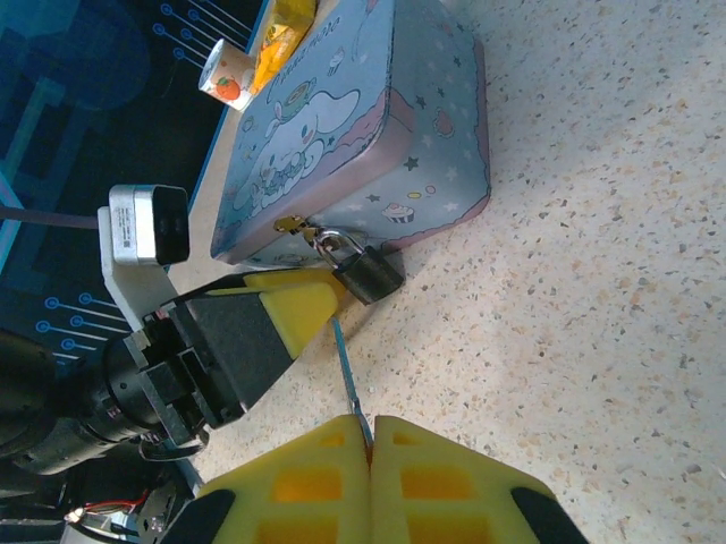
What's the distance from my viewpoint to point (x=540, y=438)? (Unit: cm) It's 16.4 cm away.
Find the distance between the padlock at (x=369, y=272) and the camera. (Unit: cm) Somewhere near 24.1 cm.
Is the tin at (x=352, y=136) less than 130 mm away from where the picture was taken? no
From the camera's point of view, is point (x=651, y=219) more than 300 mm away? no
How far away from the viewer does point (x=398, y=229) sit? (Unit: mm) Its depth is about 238 mm.
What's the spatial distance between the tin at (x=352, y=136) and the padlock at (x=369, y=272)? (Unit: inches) 3.0 in
